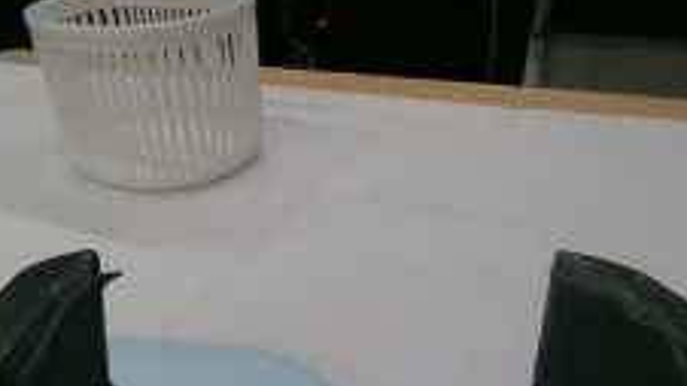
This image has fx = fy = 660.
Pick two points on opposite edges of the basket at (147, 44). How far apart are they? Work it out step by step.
Physical size ≈ 11.9 cm
Opposite edges: (46, 81), (254, 22)
Apparent size = √((254 - 46)² + (81 - 22)²) = 216 px
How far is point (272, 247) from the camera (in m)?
0.32
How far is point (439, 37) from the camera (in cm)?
167.4
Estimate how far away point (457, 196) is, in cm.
33.8
